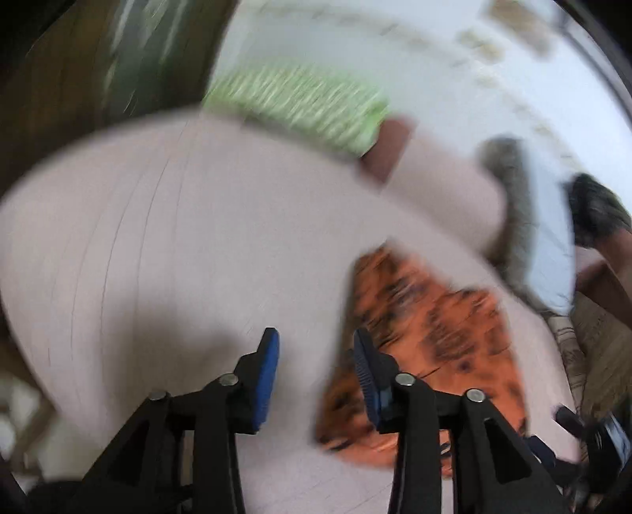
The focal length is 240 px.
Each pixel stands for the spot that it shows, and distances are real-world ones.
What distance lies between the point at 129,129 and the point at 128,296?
480mm

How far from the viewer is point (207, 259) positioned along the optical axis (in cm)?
23.1

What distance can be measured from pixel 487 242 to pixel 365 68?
814 millimetres

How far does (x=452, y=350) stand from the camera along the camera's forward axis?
0.658 feet

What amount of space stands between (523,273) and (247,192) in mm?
705

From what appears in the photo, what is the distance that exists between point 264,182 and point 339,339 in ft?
0.921

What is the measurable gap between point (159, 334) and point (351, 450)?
0.556ft

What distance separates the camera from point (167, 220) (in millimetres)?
241

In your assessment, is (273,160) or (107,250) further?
(273,160)

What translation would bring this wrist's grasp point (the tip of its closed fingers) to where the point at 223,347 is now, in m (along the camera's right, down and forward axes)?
(-0.073, 0.027, 0.048)

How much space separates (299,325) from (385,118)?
758 mm

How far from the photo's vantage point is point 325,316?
24.6 cm

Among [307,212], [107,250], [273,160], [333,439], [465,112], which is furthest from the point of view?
[465,112]

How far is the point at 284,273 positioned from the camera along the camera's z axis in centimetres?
26.3

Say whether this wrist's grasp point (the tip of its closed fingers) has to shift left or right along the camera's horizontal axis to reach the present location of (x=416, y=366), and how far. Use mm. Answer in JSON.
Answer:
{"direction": "right", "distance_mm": 78}

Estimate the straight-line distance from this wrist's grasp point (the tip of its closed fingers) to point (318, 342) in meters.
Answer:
0.095

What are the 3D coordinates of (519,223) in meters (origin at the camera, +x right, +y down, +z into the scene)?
(0.602, -0.137, 0.524)

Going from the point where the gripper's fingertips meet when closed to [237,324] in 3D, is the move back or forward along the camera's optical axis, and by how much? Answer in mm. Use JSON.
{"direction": "forward", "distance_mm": 69}

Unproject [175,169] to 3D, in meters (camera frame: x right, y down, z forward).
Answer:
(-0.220, -0.157, 0.313)

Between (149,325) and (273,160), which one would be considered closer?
(149,325)

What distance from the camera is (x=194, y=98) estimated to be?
33.68 inches

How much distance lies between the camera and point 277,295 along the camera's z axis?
0.239m

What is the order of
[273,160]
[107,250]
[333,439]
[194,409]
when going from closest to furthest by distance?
[194,409] < [333,439] < [107,250] < [273,160]

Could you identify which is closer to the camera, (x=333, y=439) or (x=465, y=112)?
(x=333, y=439)

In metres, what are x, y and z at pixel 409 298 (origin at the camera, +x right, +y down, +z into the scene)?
(0.096, 0.029, 0.237)

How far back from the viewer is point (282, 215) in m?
0.338

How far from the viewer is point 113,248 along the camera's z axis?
186 millimetres
